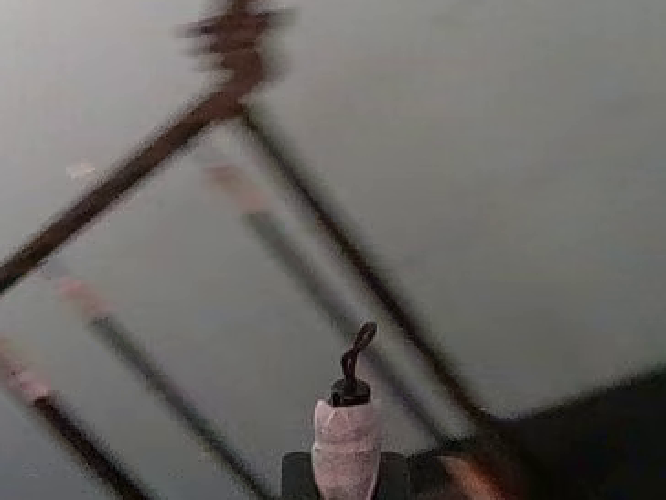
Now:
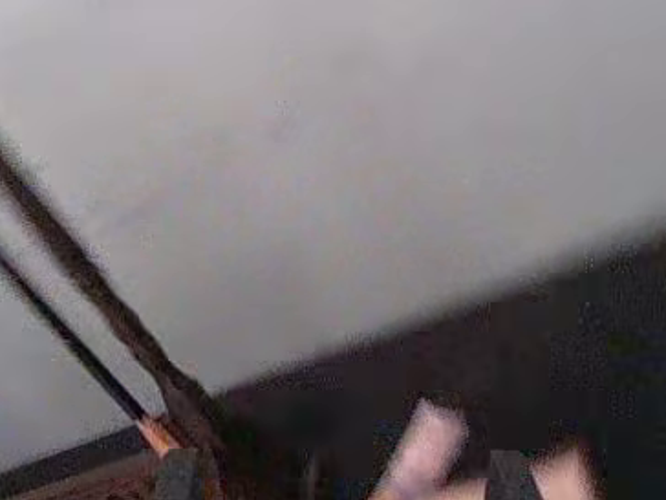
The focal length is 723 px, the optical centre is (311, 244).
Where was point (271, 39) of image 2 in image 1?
[537, 91]
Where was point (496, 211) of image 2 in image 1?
out of view
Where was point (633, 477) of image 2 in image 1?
out of view
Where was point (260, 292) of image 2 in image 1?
[523, 329]
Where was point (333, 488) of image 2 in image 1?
out of view
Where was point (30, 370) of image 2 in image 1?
[301, 403]
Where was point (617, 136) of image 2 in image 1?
out of view
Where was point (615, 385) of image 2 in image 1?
out of view
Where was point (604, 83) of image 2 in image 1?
out of view
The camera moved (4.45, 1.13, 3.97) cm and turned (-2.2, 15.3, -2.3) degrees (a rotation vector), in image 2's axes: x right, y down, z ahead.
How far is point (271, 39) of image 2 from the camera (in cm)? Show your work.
Same point in image 1: (537, 91)
Lens distortion: small
With the camera's turn undone = (537, 91) rotated by (2.2, -15.3, 2.3) degrees = (344, 74)
Parallax in x = 344 - 271 = 73 px
Pixels from centre = 344 - 311 = 33 px
Depth = (focal length * move right - pixels from centre * move ahead) / parallax = (723 * 4.45 - 33 * 3.97) / 73 = (3217.35 - 131.01) / 73 = 3086.34 / 73 = 42.3 cm
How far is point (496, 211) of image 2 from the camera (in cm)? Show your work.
Same point in image 1: out of view, so can't triangulate
Estimated depth ~ 46.1 cm
